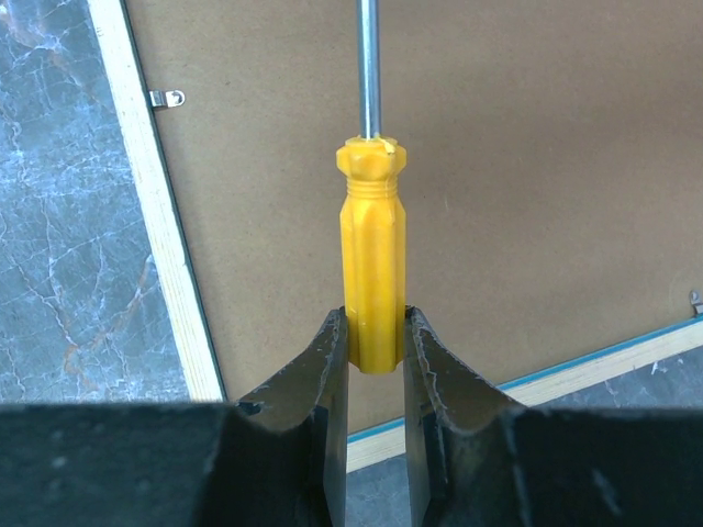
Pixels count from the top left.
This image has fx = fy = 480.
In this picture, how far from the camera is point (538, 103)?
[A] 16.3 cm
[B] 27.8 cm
[B]
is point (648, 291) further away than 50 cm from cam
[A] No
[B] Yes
[A]
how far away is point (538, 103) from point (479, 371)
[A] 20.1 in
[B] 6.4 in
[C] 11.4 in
[B]
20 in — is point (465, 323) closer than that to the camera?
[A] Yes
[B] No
[A]
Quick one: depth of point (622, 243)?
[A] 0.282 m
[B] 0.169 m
[A]
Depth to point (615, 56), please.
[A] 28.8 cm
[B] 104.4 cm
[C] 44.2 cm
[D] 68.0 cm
[A]
